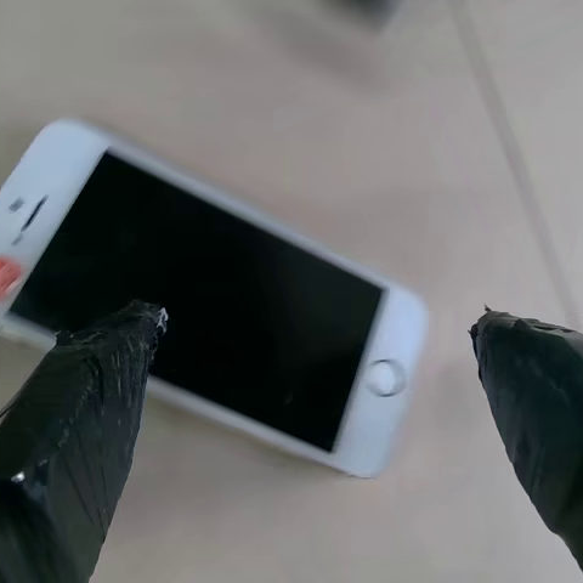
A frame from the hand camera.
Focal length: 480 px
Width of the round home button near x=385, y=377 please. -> 0.5 in
